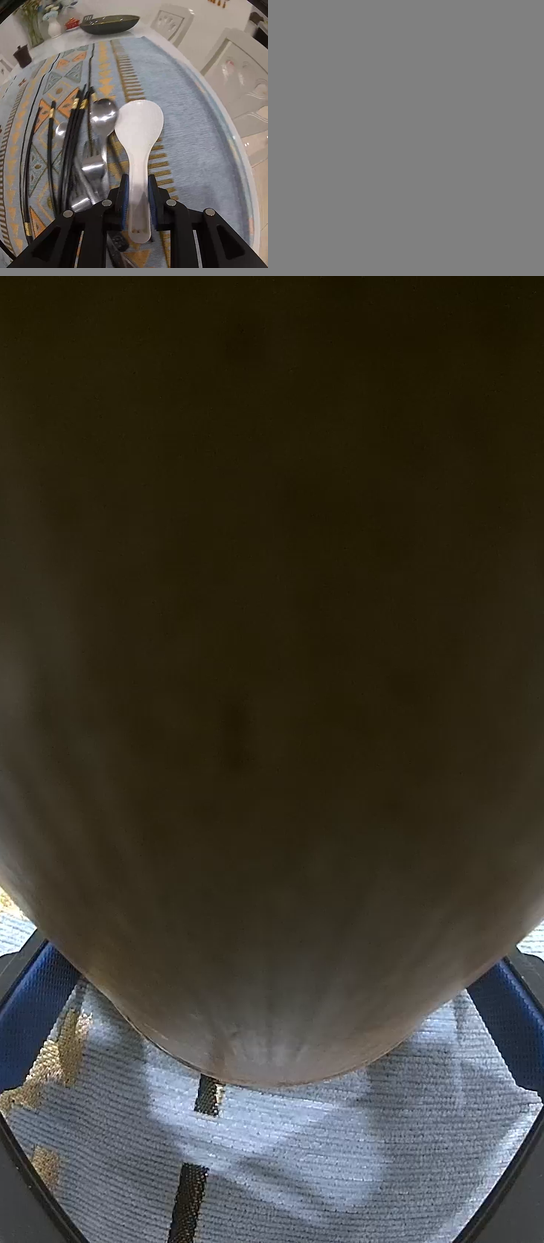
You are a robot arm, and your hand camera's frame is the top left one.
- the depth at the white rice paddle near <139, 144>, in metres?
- 0.134 metres.
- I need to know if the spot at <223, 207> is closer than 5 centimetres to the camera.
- No.
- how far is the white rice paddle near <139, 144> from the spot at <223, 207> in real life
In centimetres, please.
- 13.6 centimetres.
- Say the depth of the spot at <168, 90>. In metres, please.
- 0.203 metres.
